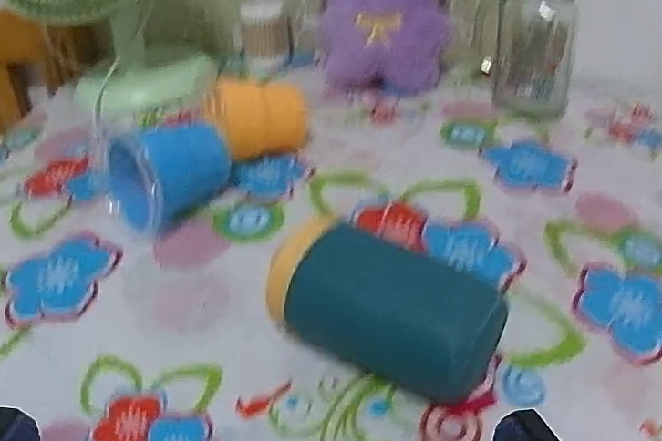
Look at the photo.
If the wrist turned the camera toward the blue cup, would it be turning right or left?

left

Mirror this picture across its vertical midline: is the blue cup now right or left of centre?

right

